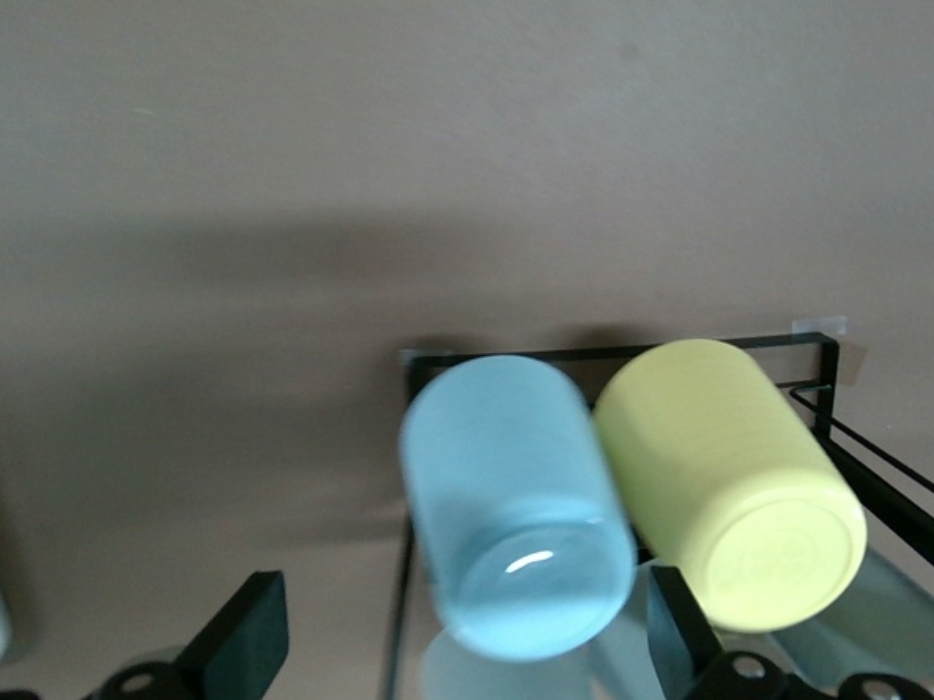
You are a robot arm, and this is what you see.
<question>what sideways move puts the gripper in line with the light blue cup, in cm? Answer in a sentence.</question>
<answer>I need to move sideways to line up with the light blue cup, and the move is 1.1 cm to the right.</answer>
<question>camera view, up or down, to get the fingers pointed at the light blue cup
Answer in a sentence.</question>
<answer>Aiming the end effector at the light blue cup requires, in the camera image, a move up.</answer>
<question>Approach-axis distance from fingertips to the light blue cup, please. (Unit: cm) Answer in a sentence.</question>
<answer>Along the tool axis, the light blue cup sits beyond the tool tip by 1.2 cm.</answer>
